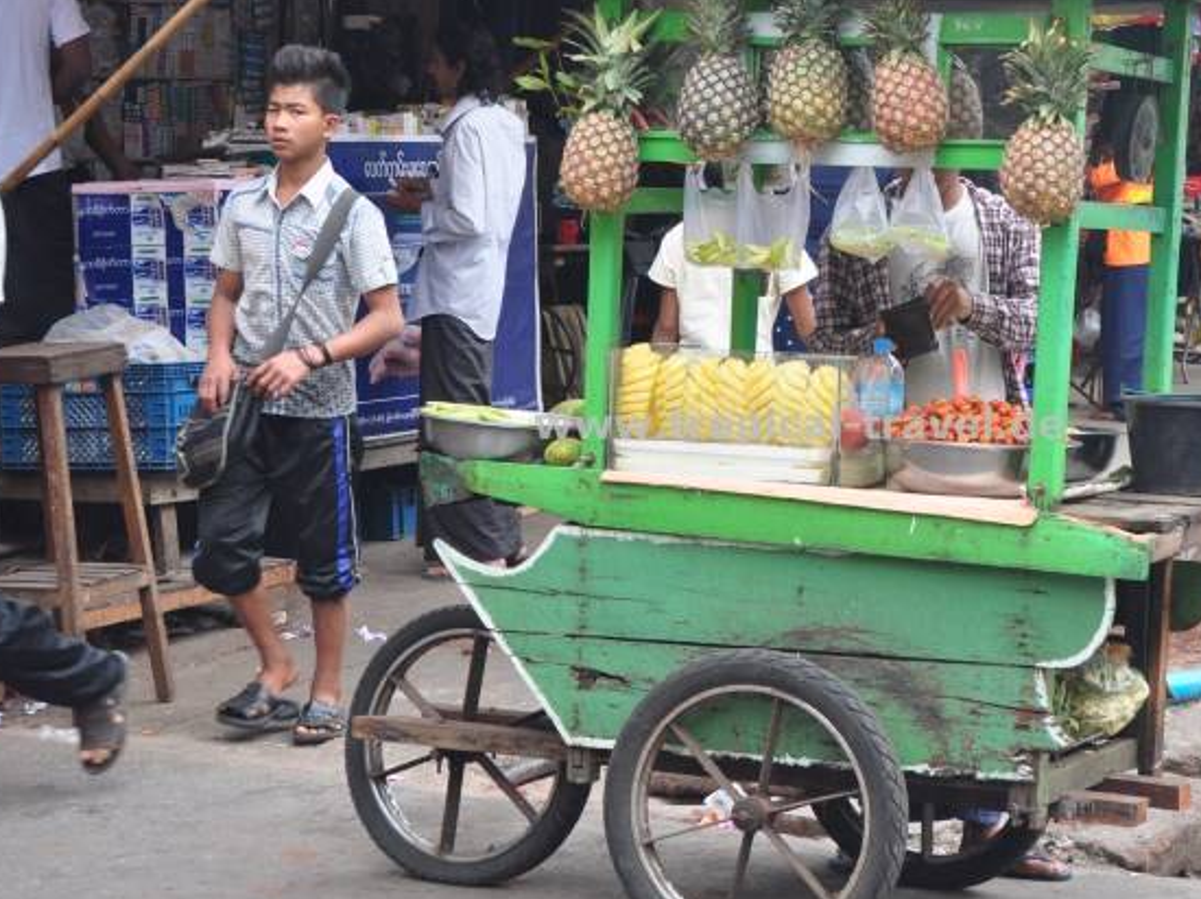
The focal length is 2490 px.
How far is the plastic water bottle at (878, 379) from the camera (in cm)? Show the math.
Opposite edges: (879, 338), (878, 421)
True span ≈ 17.3 cm
Span in pixels = √((879 − 878)² + (421 − 338)²) = 83 px
Distance = focal length × true span ÷ span in pixels = 2490 × 17.3 ÷ 83 = 519.0 cm
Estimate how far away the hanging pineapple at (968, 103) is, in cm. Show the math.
Opposite edges: (960, 57), (960, 140)
True span ≈ 18.2 cm
Span in pixels = 140 − 57 = 83 px
Distance = focal length × true span ÷ span in pixels = 2490 × 18.2 ÷ 83 = 546.0 cm
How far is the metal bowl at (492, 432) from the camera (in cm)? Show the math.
Opposite edges: (420, 423), (578, 432)
True span ≈ 34.5 cm
Span in pixels = √((578 − 420)² + (432 − 423)²) = 158 px
Distance = focal length × true span ÷ span in pixels = 2490 × 34.5 ÷ 158 = 543.7 cm
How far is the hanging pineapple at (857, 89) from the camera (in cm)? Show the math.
Opposite edges: (856, 46), (863, 131)
True span ≈ 17.9 cm
Span in pixels = √((863 − 856)² + (131 − 46)²) = 85 px
Distance = focal length × true span ÷ span in pixels = 2490 × 17.9 ÷ 85 = 524.4 cm
